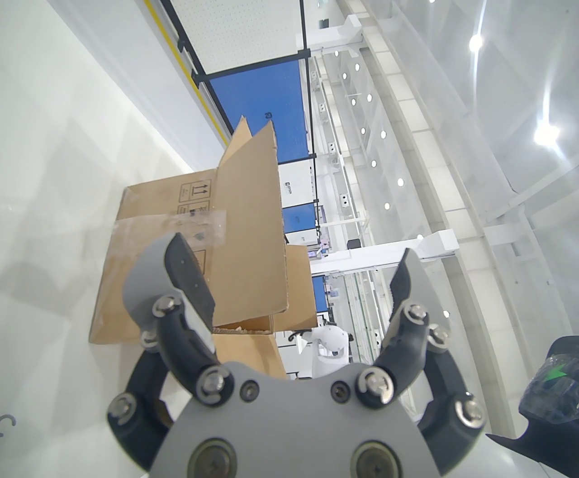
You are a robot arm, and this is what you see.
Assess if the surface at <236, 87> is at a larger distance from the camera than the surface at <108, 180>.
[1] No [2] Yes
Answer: [2]
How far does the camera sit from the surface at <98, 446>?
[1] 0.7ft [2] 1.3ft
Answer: [1]
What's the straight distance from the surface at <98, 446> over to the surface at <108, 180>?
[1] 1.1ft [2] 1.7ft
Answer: [1]
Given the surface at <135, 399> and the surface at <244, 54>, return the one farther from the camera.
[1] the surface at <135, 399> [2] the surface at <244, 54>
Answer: [2]
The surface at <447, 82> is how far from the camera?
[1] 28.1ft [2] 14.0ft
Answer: [2]
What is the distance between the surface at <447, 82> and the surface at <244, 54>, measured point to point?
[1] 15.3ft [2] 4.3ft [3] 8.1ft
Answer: [1]
